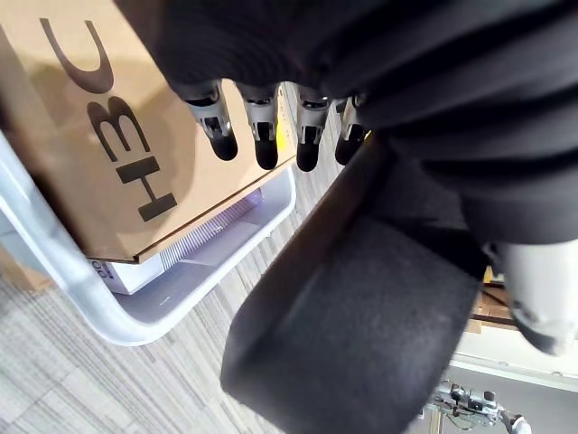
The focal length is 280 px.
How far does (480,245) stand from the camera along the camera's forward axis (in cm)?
8.2

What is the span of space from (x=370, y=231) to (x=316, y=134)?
91 mm

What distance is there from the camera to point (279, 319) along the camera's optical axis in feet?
0.249

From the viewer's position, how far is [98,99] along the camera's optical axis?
0.789 ft

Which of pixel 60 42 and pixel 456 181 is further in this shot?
pixel 60 42

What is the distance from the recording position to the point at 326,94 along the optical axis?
0.074 m

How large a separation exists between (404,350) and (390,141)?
0.190ft

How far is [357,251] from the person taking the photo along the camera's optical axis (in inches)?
3.27

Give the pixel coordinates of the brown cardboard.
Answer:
(108,155)

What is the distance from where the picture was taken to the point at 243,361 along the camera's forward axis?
7.7cm

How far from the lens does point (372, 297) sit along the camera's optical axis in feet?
0.265

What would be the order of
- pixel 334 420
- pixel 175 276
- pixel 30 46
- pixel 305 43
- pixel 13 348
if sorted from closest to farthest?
pixel 305 43 → pixel 334 420 → pixel 30 46 → pixel 175 276 → pixel 13 348

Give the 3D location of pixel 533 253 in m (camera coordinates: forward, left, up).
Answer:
(0.072, -0.061, -0.005)

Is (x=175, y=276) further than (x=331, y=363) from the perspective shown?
Yes

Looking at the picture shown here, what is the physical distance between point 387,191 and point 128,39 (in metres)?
0.297

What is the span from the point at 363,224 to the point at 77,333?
859 mm

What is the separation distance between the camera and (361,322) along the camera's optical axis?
0.079 m

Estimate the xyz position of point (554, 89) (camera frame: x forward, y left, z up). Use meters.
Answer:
(0.047, -0.044, 0.024)
